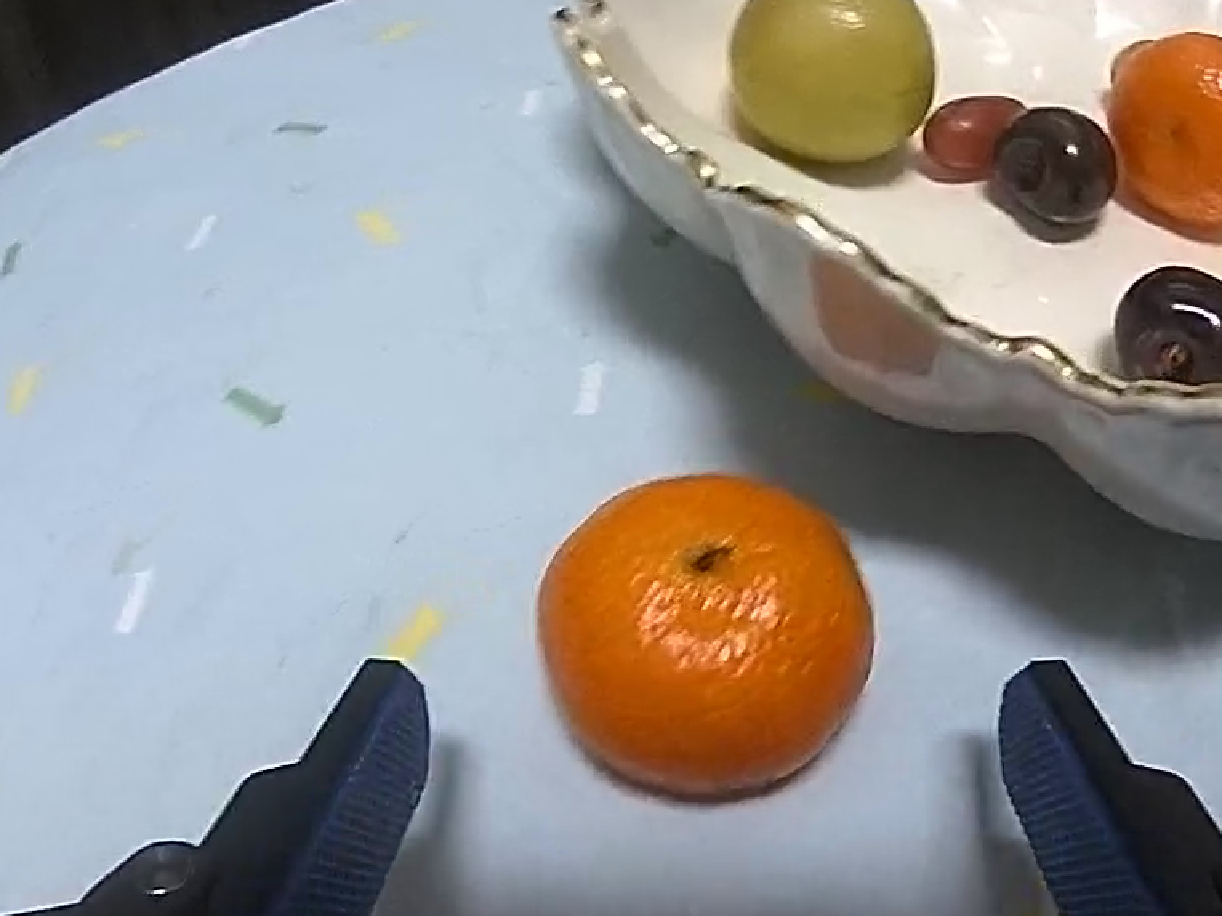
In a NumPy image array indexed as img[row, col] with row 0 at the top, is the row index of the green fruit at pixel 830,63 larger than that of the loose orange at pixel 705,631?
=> no
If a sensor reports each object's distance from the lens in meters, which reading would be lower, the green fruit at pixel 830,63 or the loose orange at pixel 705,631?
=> the loose orange
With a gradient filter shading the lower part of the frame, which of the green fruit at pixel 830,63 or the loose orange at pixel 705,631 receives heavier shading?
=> the loose orange
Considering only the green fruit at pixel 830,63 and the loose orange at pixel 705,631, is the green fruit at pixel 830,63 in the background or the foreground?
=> the background
